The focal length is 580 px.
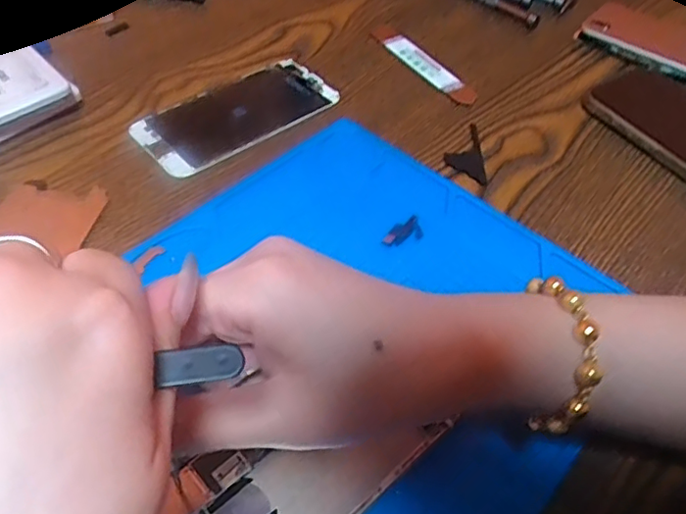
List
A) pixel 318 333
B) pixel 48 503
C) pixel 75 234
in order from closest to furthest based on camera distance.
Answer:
pixel 48 503
pixel 318 333
pixel 75 234

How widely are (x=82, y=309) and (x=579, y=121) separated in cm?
38.6

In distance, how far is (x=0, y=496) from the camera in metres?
0.091

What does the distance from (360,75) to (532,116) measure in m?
0.129

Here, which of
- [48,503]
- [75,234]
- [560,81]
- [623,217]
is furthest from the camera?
[560,81]

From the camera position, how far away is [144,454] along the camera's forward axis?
11.4 cm

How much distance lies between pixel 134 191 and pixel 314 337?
212mm

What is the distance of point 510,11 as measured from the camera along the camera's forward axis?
0.492 metres

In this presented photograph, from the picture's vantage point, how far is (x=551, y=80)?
1.445ft

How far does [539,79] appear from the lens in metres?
0.442

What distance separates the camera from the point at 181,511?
0.222 meters

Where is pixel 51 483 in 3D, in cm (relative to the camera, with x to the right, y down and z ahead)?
(-4.9, 3.8, 9.7)

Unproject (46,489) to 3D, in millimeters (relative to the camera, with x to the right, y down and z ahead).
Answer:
(-49, 39, 96)

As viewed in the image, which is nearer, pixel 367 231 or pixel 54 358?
pixel 54 358

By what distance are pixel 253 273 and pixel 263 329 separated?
1.7 centimetres

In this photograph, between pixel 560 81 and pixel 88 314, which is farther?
pixel 560 81

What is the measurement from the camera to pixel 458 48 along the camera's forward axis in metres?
0.464

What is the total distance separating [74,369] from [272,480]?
14.9 cm

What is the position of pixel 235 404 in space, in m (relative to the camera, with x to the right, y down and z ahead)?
(-0.033, 0.046, 0.179)

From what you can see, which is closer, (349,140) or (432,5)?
(349,140)

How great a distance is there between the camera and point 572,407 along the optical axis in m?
0.197

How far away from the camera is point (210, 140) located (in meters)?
0.371

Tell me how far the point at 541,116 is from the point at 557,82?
44mm
